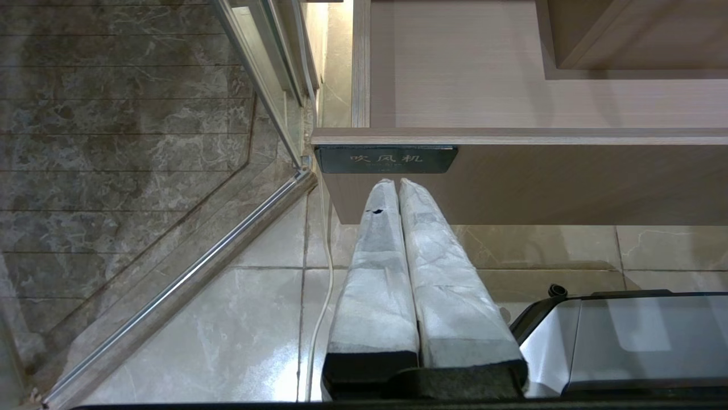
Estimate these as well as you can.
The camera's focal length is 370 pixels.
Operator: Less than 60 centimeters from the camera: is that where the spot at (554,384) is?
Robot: Yes
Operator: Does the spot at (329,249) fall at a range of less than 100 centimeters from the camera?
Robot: Yes
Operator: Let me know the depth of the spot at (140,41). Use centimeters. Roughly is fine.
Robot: 77 centimeters
